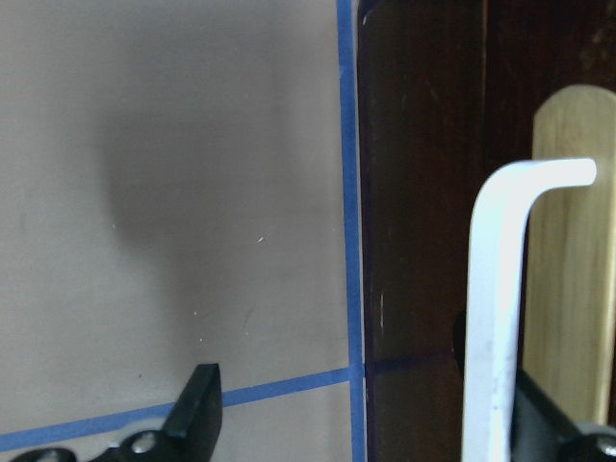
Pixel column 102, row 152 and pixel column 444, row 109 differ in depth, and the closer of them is pixel column 444, row 109.
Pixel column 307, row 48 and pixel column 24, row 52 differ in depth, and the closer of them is pixel column 24, row 52.
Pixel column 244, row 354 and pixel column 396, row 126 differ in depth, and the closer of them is pixel column 396, row 126.
